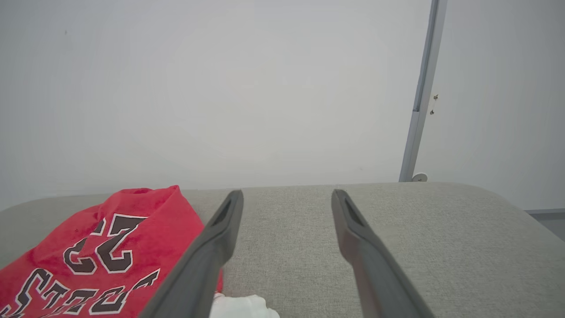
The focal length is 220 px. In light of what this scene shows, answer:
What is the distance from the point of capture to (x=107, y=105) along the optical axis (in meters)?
0.531

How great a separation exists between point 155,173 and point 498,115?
946mm

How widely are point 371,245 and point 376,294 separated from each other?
1.6 cm

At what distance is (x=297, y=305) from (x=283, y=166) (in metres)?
0.395

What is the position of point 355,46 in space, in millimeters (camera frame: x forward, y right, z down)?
(462, 156, -238)

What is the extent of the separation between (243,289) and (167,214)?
133 mm

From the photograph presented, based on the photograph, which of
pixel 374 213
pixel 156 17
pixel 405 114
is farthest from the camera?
pixel 405 114

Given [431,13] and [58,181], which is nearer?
[431,13]

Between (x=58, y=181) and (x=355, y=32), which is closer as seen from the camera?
(x=355, y=32)

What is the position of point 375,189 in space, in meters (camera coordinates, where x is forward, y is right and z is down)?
(0.408, 0.174, 0.057)

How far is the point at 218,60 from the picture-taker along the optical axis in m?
0.481

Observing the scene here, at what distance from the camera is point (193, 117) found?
540 millimetres

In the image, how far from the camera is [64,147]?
58.9cm

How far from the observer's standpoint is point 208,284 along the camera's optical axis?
72mm

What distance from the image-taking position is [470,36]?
48.5cm

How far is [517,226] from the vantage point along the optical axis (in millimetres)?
301

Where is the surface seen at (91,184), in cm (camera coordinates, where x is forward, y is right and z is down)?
(64.0, -56.8, 7.6)

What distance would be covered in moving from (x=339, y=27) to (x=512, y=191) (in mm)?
749

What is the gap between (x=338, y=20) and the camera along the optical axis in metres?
0.443

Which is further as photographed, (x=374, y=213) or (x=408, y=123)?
(x=408, y=123)

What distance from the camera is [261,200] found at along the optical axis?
0.397m

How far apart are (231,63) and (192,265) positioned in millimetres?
486

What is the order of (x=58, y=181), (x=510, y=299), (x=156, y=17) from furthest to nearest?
(x=58, y=181) → (x=156, y=17) → (x=510, y=299)
